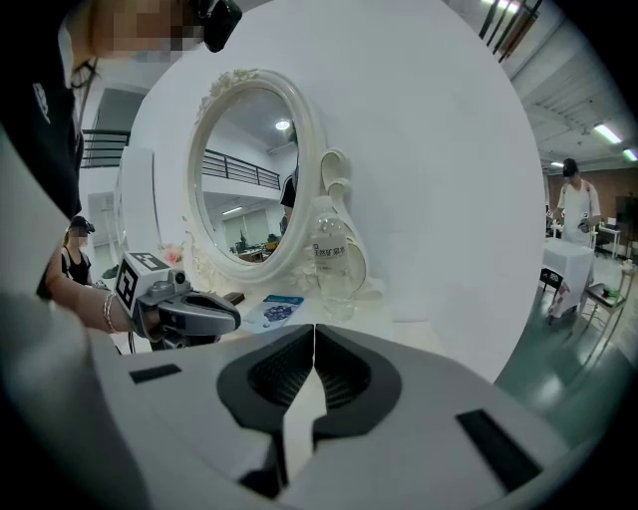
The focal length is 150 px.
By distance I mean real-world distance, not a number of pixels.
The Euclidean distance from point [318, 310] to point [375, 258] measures 17.9 cm.
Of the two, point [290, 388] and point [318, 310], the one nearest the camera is point [290, 388].
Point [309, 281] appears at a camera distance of 36.3 cm.
